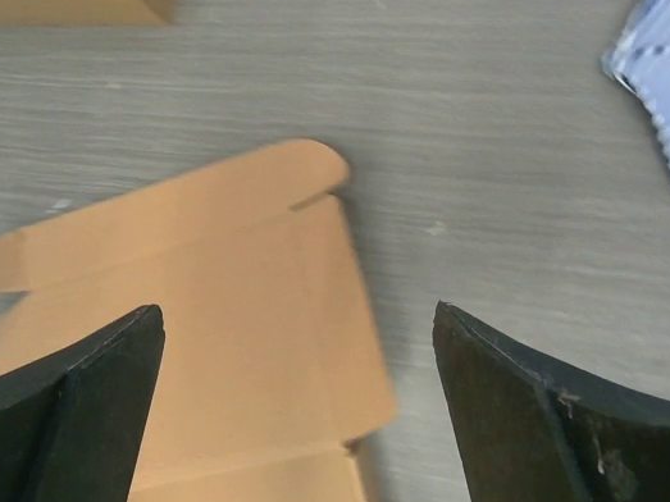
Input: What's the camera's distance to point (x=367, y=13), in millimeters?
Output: 417 mm.
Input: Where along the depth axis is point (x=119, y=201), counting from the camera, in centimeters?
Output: 43.9 cm.
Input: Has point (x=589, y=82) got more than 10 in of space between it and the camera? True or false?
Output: True.
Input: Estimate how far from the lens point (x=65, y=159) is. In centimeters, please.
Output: 45.4 cm.
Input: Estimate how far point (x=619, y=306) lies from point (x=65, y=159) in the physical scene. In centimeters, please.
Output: 48.3 cm.
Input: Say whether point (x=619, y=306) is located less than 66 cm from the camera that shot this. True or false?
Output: True.
